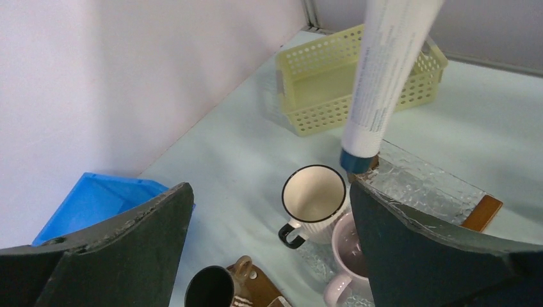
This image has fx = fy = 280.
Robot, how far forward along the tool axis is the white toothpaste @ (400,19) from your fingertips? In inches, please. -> approximately 3.1 inches
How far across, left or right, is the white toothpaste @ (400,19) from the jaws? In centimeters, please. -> right: 7.5 centimeters
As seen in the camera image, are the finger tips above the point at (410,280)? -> yes
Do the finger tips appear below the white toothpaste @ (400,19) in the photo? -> yes
